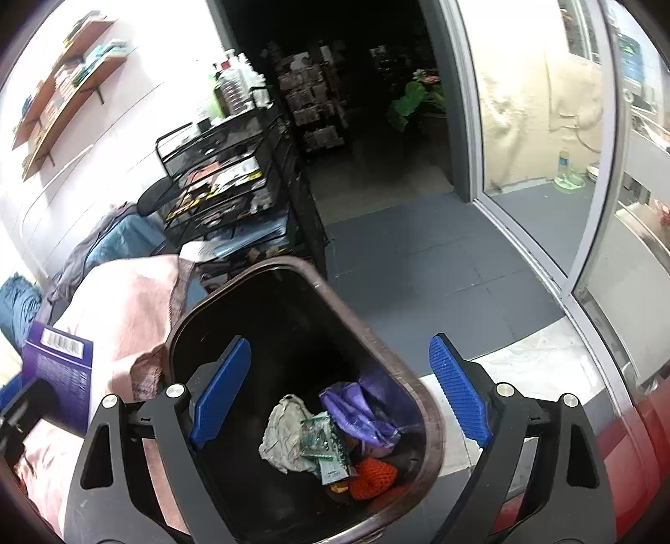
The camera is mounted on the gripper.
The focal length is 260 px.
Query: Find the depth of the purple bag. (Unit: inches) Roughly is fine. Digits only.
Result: 15
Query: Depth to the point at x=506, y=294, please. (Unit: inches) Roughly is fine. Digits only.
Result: 34
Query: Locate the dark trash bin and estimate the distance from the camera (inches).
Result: x=419, y=402, 6 inches
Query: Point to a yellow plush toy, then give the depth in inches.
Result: no yellow plush toy in view
